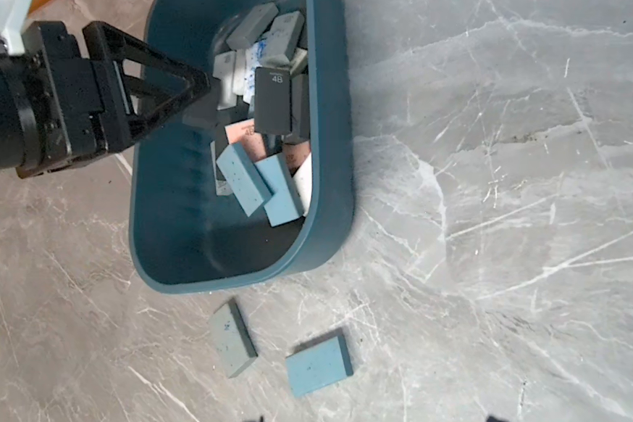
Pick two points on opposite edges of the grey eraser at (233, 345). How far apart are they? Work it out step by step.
Physical span ≈ 4.6 cm
Endpoints: (218, 309), (243, 370)
Apparent span = √((243 - 218)² + (370 - 309)²) = 66 px
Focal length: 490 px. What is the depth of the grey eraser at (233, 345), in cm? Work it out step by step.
Depth = focal length × physical span / apparent span = 490 × 4.6 / 66 = 34.2 cm
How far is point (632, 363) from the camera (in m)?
0.249
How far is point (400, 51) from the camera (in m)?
0.356
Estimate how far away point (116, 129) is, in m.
0.263
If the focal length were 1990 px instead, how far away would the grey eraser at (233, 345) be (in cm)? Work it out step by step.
Depth = focal length × physical span / apparent span = 1990 × 4.6 / 66 = 138.7 cm
